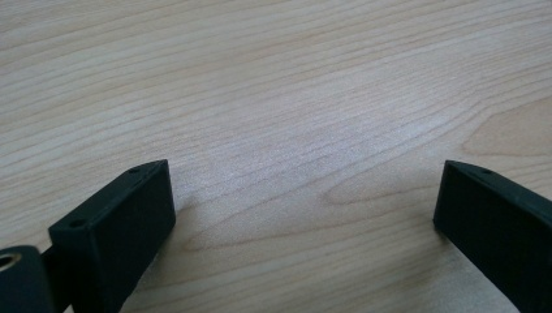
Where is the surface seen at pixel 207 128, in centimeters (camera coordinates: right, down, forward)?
(-2.8, -1.1, 11.4)

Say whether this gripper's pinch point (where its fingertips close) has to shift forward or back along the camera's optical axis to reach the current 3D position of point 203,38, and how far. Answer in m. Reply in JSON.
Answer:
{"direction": "forward", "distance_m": 0.024}

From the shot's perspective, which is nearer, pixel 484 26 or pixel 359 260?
pixel 359 260

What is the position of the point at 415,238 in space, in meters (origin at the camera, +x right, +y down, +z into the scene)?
(0.048, 0.028, 0.096)

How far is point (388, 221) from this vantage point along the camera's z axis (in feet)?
0.322

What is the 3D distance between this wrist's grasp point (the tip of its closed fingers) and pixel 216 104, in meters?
0.046

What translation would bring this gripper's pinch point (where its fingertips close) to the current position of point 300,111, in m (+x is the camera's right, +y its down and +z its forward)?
(0.000, -0.026, 0.005)

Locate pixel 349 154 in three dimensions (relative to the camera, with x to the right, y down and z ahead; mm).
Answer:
(28, -1, 110)

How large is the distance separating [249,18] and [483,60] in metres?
0.115

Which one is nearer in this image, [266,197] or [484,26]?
[266,197]

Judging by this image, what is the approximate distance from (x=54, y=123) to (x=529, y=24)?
229 millimetres

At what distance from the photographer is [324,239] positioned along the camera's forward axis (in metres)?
0.095

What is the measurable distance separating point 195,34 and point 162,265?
10.6cm

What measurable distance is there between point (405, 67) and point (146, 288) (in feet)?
0.449

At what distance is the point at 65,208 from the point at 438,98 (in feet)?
0.502

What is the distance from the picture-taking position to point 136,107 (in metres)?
0.119

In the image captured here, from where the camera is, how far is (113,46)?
13.5 centimetres

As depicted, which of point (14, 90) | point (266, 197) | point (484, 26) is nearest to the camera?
point (266, 197)

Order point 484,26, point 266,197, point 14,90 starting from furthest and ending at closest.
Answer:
point 484,26 → point 14,90 → point 266,197

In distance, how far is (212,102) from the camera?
0.394 ft

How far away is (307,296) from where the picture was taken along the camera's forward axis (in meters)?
0.088

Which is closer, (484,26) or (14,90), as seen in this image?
(14,90)

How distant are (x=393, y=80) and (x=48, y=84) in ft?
0.503

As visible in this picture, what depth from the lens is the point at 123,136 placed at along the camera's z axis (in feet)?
0.369

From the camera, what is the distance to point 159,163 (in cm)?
8.3

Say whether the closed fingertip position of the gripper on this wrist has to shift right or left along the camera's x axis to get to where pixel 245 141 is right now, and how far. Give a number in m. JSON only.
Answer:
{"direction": "left", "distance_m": 0.022}

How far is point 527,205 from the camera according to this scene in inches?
2.39
